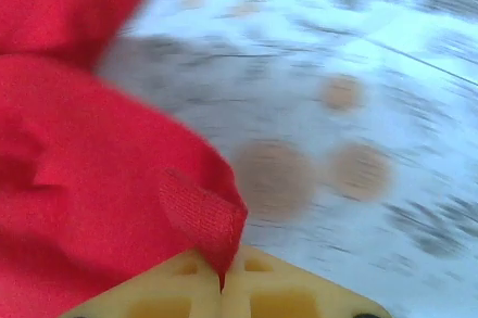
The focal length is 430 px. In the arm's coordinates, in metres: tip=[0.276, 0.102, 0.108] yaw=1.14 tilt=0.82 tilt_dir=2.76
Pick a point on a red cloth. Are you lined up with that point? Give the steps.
Red cloth: at (24, 187)
Going straight down, the gripper lands at: (230, 271)
Offset right in the image ≈ -0.093 m
Offset up in the image ≈ 0.038 m
Image right, in the arm's axes = (cos(yaw), sin(yaw)) = (cos(1.14), sin(1.14)) = (0.418, 0.909)
Image up, in the arm's axes = (-sin(yaw), cos(yaw)) = (-0.909, 0.418)
Move = offset right * image right + offset up * image up = -0.093 * (0.418, 0.909) + 0.038 * (-0.909, 0.418) = (-0.073, -0.069) m
New position = tip + move = (0.276, 0.102) + (-0.073, -0.069) = (0.203, 0.033) m
Distance to move = sqrt((-0.073)^2 + (-0.069)^2) = 0.100 m
Lined up (within 0.02 m)? 0.100 >= 0.02, so no
